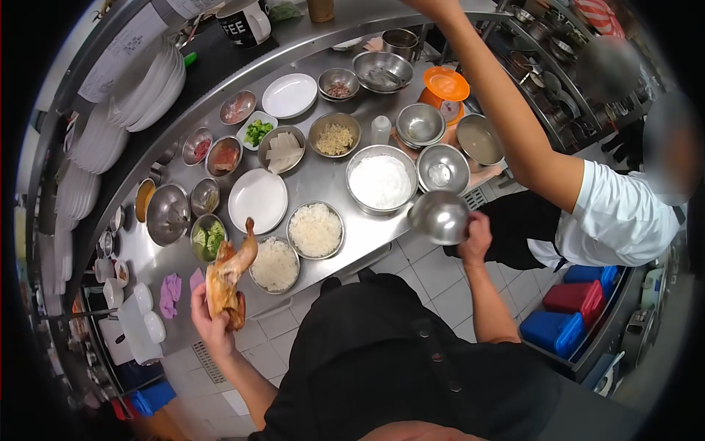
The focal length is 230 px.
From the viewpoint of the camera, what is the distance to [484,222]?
18.42 inches

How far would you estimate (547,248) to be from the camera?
0.50 metres

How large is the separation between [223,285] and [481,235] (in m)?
0.53

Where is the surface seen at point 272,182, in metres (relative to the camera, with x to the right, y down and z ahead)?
(-0.294, -0.135, 0.702)

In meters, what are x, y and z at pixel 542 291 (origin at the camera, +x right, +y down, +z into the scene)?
(1.714, 0.644, 1.548)

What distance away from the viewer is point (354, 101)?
0.79 m

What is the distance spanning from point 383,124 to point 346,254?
1.411ft

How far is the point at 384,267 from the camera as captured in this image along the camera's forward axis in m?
1.61

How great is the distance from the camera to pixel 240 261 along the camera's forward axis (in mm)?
319

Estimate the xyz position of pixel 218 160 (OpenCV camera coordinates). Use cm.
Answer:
(-53.1, -23.1, 69.4)

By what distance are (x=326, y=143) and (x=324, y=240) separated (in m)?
0.34

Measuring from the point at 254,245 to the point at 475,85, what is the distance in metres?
0.41

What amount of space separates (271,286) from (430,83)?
33.07 inches

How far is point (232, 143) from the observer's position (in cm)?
72.0

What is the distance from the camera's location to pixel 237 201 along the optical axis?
0.69m

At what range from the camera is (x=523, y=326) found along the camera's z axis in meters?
1.48

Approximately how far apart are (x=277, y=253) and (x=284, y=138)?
392 mm

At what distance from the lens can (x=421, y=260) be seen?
1551mm
